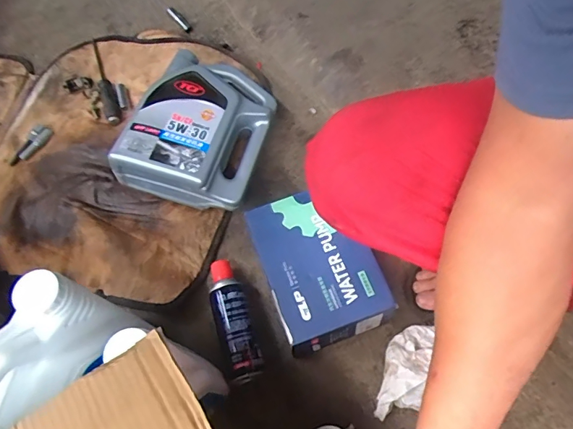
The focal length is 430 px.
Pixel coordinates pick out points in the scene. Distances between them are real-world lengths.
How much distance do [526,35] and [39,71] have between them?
1123 mm

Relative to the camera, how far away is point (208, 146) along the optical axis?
28.37 inches

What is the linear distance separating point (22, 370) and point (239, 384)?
1.024ft

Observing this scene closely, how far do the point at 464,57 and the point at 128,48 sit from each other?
2.360ft

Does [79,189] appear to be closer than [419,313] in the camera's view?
No

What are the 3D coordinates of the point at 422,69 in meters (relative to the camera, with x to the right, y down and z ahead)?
(0.262, -0.281, 0.831)

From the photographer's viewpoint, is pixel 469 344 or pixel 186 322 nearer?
pixel 469 344

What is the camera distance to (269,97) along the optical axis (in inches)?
32.27

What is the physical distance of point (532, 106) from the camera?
25.9cm

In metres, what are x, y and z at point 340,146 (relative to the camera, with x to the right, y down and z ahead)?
(0.045, -0.057, 0.362)

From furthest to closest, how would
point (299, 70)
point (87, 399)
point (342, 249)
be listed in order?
point (299, 70)
point (342, 249)
point (87, 399)

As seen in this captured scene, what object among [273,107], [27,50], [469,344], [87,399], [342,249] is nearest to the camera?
[469,344]

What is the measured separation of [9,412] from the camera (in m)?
0.455

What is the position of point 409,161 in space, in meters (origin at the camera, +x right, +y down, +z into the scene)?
(0.101, -0.044, 0.354)

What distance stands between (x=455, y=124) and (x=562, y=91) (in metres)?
0.113

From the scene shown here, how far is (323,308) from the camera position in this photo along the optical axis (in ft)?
1.940

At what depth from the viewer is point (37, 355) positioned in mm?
441

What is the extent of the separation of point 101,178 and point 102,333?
1.380ft

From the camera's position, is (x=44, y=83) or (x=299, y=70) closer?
(x=299, y=70)

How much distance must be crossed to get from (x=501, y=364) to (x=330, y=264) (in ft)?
1.003

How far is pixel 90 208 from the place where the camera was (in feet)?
2.648

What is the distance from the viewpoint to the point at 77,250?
763 mm

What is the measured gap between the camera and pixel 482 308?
0.322 m
